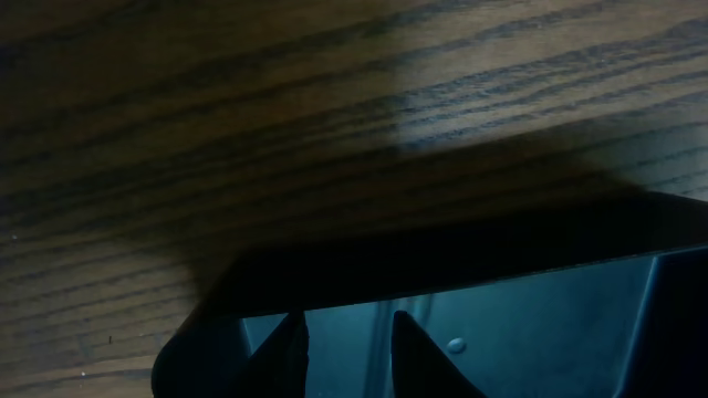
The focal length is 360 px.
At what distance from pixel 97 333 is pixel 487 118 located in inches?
6.03

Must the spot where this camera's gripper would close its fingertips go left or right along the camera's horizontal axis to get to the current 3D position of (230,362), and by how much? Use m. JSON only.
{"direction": "left", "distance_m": 0.039}

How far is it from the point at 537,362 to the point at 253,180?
14.0 centimetres

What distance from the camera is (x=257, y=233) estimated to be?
119 millimetres

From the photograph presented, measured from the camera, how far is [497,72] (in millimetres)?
109

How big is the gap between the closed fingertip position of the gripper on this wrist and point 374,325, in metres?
0.037

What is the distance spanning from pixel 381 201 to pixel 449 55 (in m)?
0.049

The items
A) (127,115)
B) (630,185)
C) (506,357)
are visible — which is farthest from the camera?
(506,357)

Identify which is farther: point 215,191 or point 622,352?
point 622,352

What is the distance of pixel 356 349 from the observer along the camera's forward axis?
0.443 feet

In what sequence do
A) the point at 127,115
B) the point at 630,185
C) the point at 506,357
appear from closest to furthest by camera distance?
the point at 127,115 → the point at 630,185 → the point at 506,357

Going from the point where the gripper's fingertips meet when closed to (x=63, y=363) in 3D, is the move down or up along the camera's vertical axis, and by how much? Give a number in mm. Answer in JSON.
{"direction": "down", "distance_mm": 24}

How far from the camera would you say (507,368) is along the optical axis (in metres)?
0.152

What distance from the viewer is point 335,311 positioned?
0.417 ft

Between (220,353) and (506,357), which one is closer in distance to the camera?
(220,353)

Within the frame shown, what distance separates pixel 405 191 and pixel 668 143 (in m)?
0.096

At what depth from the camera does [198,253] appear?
119 mm

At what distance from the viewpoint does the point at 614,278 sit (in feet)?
0.451

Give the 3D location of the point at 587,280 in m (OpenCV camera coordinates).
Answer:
(0.092, 0.031, 0.136)

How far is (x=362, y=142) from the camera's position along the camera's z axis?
0.112 m

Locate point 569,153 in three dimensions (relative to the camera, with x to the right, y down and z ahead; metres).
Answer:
(0.076, -0.016, 0.121)

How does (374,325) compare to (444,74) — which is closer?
(444,74)

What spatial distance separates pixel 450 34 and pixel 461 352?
0.118 metres

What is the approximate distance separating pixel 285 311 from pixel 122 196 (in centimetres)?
6.7

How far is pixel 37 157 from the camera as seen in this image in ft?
0.338

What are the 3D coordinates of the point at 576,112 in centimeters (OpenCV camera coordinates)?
(7.5, -2.9, 11.7)

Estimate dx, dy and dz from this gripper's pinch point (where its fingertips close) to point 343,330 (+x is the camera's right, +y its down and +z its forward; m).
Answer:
(-0.002, 0.012, 0.034)
